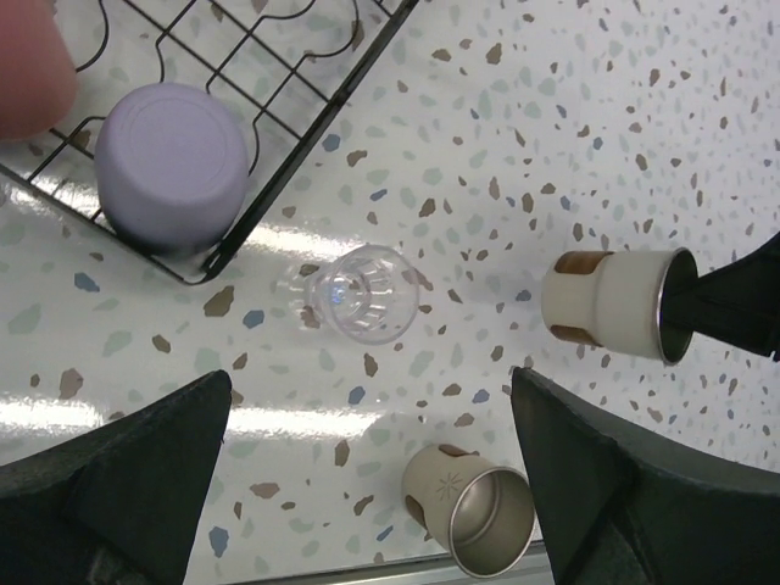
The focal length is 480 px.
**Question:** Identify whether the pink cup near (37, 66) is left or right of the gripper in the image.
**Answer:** left

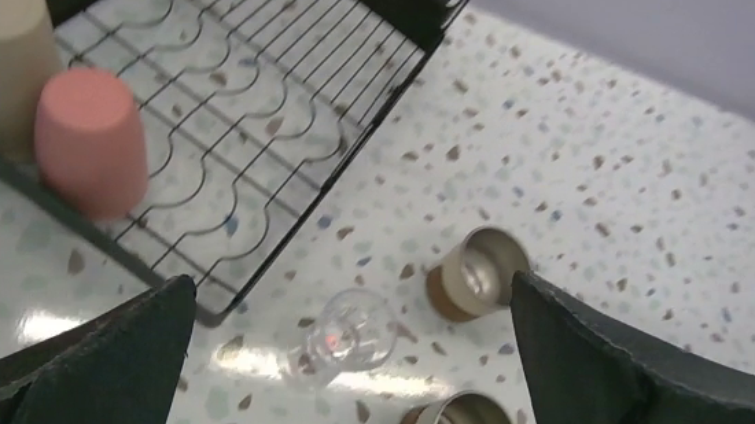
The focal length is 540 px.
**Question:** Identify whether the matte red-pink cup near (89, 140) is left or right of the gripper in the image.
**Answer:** left

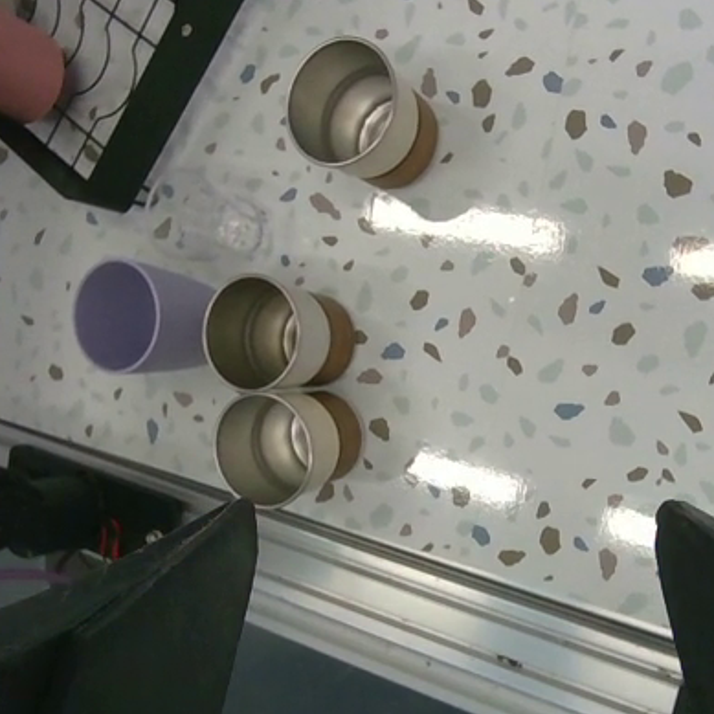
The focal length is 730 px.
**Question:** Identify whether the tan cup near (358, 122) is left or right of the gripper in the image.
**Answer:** left

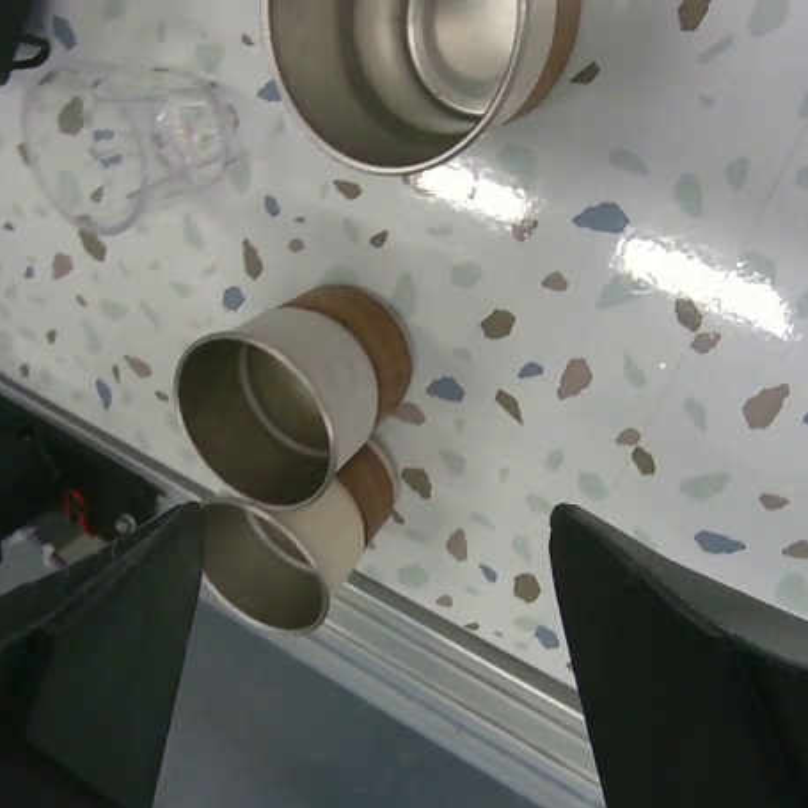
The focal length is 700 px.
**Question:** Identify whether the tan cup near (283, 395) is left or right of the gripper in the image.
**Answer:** left

